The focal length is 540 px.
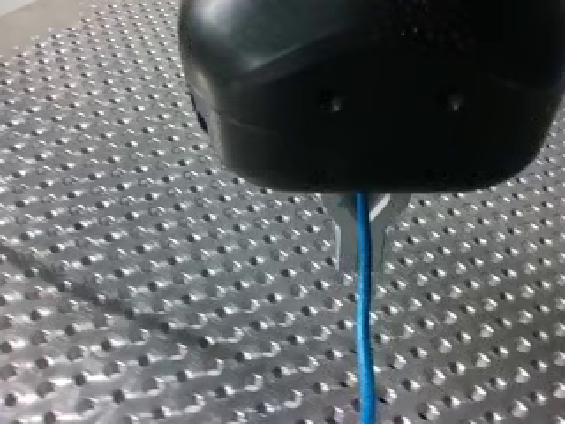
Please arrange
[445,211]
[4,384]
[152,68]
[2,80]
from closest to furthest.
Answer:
1. [4,384]
2. [445,211]
3. [2,80]
4. [152,68]

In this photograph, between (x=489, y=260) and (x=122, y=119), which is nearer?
(x=489, y=260)

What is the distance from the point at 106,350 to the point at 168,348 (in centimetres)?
2.8

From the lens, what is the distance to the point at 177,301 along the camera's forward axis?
11.18 inches

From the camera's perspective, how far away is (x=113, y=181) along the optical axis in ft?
1.15

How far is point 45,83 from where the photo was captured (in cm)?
42.7

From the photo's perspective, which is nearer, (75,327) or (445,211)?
(75,327)

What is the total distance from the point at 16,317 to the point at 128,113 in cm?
18.5

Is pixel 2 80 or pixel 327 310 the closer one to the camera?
pixel 327 310

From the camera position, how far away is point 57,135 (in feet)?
1.25

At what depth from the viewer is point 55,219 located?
321mm

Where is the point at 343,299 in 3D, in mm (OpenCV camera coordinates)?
(33, 48, 292)

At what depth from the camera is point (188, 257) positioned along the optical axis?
30.8cm

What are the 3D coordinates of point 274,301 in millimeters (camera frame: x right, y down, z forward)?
(-4, 49, 292)

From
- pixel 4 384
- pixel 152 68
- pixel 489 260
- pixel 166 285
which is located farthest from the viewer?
pixel 152 68

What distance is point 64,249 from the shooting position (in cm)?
30.5

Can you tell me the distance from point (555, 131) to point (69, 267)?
380mm

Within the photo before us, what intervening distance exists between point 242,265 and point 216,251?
0.02 metres

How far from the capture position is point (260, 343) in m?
0.27

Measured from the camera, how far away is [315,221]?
337mm

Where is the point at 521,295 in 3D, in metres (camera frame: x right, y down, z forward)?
(0.138, 0.048, 0.301)

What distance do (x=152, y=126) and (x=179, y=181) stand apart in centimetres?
6.5

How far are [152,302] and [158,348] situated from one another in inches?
1.12
